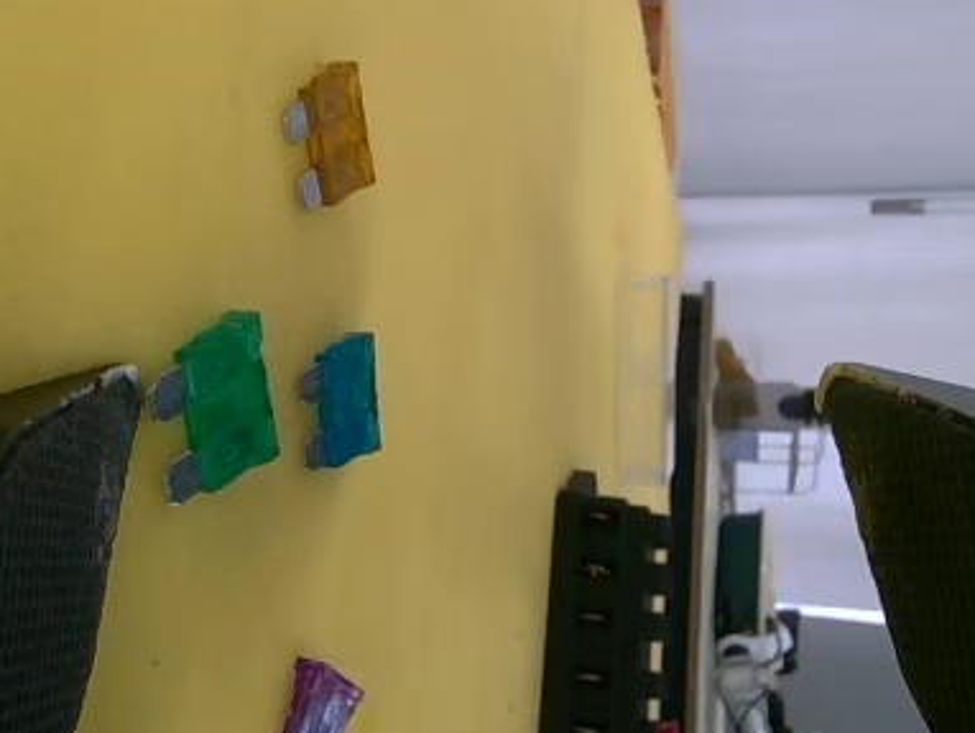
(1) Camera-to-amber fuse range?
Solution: ~151 millimetres.
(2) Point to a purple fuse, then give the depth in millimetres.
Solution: (x=320, y=721), 144 millimetres
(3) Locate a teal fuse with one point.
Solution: (x=340, y=399)
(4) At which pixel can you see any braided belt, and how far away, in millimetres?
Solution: Not visible.
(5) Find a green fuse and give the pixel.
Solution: (x=228, y=399)
